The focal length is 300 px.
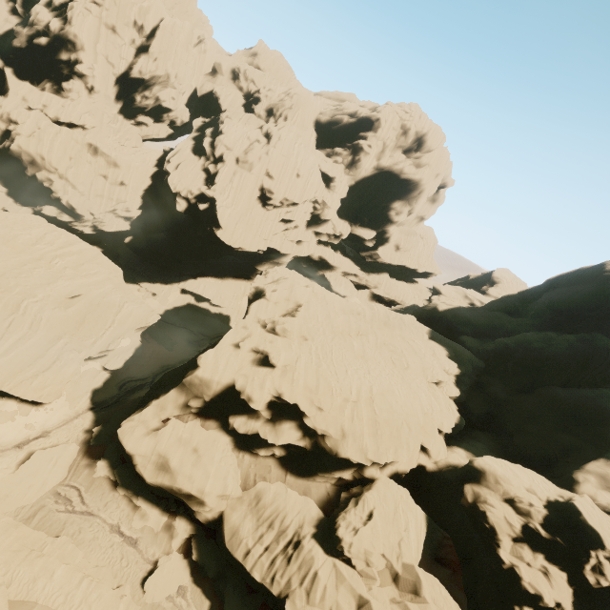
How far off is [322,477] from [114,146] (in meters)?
62.3

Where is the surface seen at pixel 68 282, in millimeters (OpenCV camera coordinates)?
(-25724, -2433, 33125)

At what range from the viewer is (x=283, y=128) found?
59000 millimetres

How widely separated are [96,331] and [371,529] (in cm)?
3382

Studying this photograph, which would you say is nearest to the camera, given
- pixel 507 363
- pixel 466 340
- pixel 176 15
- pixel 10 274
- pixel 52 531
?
pixel 52 531

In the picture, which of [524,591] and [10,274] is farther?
[10,274]

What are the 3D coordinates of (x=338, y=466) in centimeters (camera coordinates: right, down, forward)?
(261, 1245, 2350)

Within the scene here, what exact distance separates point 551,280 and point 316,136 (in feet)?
176

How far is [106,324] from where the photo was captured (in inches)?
1415

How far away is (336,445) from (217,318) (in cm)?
4492

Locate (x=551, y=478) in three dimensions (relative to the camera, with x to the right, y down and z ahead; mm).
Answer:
(19236, 13581, 23812)

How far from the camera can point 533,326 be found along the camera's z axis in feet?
133

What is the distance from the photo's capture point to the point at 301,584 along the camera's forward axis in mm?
18188

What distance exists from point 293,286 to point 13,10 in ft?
207

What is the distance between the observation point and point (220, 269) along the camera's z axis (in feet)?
222

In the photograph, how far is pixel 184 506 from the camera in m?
23.2

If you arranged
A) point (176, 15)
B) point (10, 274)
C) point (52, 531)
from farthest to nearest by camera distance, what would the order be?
point (176, 15), point (10, 274), point (52, 531)

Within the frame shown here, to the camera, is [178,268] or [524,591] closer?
[524,591]

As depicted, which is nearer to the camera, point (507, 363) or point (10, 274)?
point (10, 274)

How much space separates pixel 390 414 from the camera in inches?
1002

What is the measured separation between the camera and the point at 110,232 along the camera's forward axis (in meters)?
55.4

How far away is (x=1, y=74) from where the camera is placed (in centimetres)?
4603

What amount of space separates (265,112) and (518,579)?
243ft
